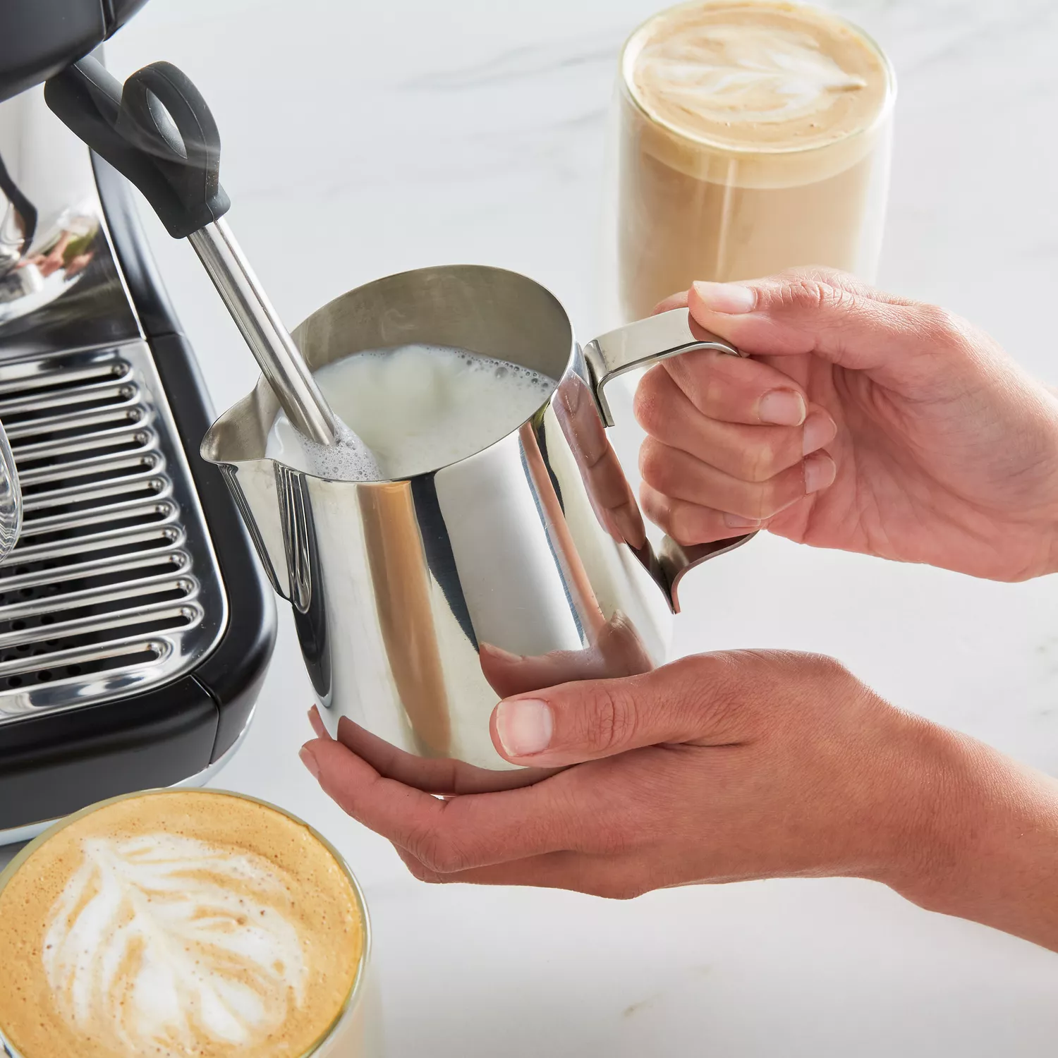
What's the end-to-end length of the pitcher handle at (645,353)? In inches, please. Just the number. 3.0
